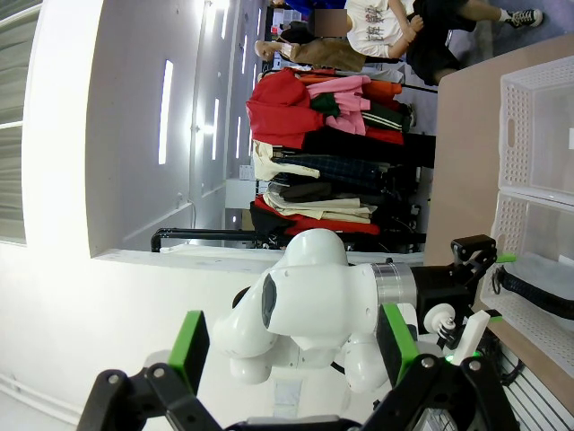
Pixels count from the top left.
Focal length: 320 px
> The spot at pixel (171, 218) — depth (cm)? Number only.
340
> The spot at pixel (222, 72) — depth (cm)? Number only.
472
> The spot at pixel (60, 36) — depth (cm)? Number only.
154
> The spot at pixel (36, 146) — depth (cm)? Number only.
167
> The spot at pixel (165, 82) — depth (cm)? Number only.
279
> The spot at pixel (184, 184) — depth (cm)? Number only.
377
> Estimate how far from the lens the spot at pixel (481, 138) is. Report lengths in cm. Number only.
66
